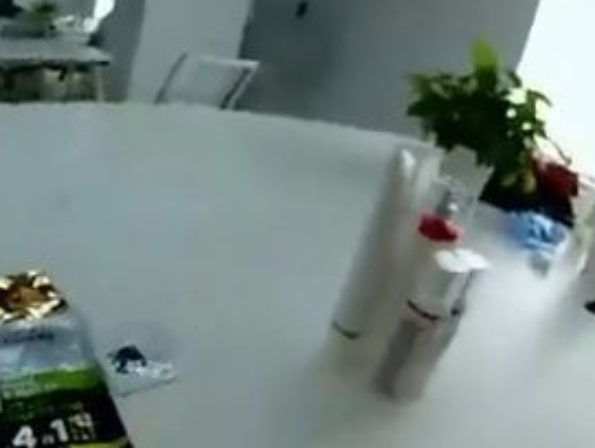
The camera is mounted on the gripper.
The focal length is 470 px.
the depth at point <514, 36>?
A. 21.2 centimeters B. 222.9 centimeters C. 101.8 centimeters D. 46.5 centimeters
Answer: B
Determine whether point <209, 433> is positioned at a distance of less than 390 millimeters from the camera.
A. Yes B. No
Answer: A
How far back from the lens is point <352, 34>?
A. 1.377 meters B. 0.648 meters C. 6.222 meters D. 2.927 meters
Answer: D
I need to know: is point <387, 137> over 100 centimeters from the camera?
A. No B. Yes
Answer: B
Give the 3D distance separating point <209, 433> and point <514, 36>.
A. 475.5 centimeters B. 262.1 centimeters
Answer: B
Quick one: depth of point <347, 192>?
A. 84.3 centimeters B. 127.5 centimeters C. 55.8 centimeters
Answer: A
